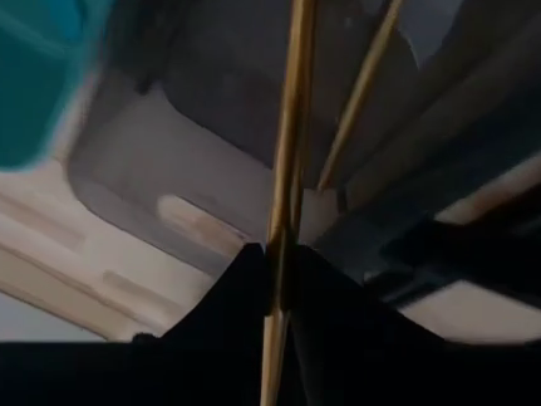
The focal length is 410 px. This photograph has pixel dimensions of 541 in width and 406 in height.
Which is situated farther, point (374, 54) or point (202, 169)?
point (202, 169)

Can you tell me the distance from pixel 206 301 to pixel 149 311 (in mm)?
338

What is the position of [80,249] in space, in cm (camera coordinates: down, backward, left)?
(3.9, -33.2, 16.0)

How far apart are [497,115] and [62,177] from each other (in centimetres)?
26.9

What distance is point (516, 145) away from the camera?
8.12 inches

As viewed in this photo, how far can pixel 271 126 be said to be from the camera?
227mm

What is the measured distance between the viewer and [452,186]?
22.8 cm

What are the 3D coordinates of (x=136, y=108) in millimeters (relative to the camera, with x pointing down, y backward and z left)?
(-54, -229, 78)

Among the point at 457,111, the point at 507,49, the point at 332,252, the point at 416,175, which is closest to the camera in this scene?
the point at 507,49

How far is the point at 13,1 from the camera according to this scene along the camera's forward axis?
7.63 inches

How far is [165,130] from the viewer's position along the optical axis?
23.7cm

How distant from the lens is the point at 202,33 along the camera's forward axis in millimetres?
195

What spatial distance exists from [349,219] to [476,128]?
0.089m

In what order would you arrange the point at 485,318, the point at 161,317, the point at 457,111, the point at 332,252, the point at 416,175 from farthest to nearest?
the point at 161,317
the point at 485,318
the point at 332,252
the point at 416,175
the point at 457,111

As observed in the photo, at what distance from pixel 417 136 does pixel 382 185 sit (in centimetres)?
3.7

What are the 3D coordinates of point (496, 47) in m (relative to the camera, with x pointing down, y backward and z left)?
(-0.069, -0.184, -0.100)

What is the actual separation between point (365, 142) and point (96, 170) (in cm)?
17.6

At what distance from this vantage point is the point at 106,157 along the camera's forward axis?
259 mm

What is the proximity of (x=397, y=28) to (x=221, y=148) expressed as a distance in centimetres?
11.3

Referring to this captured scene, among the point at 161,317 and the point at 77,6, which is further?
the point at 161,317

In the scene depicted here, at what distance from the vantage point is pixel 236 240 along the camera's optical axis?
0.296m

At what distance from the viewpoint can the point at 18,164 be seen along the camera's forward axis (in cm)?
16.6
